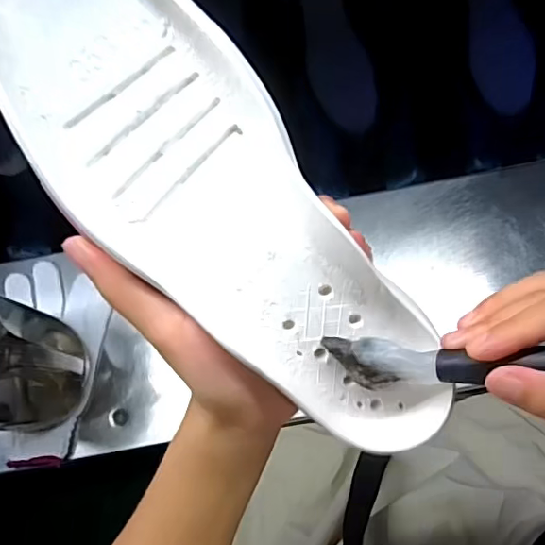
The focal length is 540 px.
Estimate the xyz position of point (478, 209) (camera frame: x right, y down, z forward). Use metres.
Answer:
(0.233, -0.072, 0.595)

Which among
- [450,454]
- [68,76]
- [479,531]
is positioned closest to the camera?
[68,76]

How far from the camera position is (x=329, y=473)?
0.528 m

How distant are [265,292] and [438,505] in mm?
305

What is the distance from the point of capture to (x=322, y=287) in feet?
0.808

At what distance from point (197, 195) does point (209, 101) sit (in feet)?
0.121

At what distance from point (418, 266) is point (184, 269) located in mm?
404

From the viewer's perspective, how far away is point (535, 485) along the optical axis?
452 mm

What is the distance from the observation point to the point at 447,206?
1.981 feet

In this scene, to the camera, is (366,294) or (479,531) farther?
(479,531)

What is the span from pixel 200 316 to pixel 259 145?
74mm

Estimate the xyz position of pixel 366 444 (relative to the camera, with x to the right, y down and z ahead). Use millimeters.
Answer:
(43, 80, 240)

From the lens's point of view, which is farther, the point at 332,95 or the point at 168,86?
the point at 332,95

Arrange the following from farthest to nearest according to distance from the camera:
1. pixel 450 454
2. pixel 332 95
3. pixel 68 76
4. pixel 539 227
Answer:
pixel 332 95 > pixel 539 227 > pixel 450 454 > pixel 68 76

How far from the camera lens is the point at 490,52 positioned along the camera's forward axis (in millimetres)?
675

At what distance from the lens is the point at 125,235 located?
233 millimetres

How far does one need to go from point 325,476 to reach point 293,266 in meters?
0.357

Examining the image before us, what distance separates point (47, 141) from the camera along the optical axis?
0.229 metres

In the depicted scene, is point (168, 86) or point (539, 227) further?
point (539, 227)

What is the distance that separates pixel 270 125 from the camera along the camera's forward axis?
22.9 centimetres

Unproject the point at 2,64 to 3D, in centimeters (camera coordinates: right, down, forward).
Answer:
(-8.8, -6.8, 22.1)

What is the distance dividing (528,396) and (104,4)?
0.693 feet

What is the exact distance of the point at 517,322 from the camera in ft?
0.642
